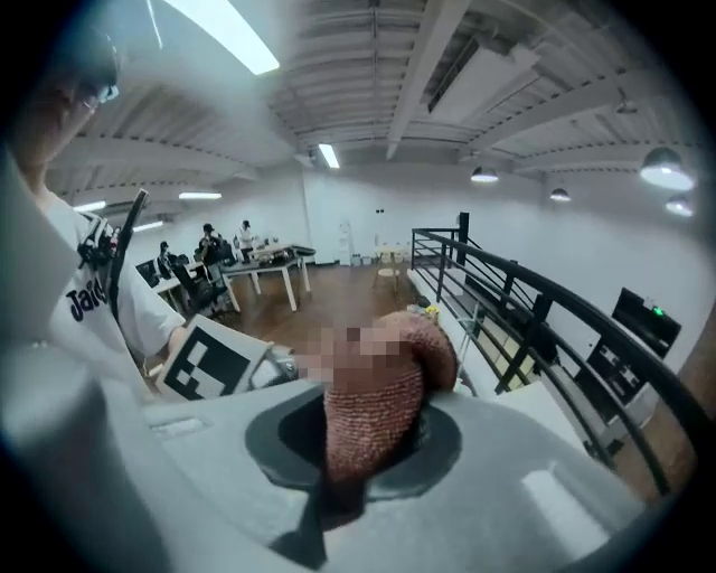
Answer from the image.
Measured from the camera, is the spot at pixel (x=366, y=302) farther than the spot at pixel (x=452, y=232)? Reply YES or NO.
NO
Report the depth value at the spot at pixel (x=329, y=237). Use a full sentence.
Relative to the camera, the spot at pixel (x=329, y=237) sits at a depth of 14.7 feet.
Based on this photo, what's the distance between the spot at pixel (x=452, y=232) and the spot at pixel (x=329, y=237)? Use a full sentence.
The straight-line distance between the spot at pixel (x=452, y=232) and the spot at pixel (x=329, y=237) is 10.0 feet.
What's the 3D distance the spot at pixel (x=345, y=252) to the spot at pixel (x=350, y=188)? Use a full sentence.
The spot at pixel (x=350, y=188) lies at a distance from the spot at pixel (x=345, y=252) of about 5.5 feet.
What distance is the spot at pixel (x=459, y=180) from the camera at? Use a full sentence.
The z-distance from the camera to the spot at pixel (x=459, y=180) is 12.1 feet.
How far off is the spot at pixel (x=350, y=188) from whoever took this picture? Use a full sentence.
The scene depth at the spot at pixel (x=350, y=188) is 13.0 feet.
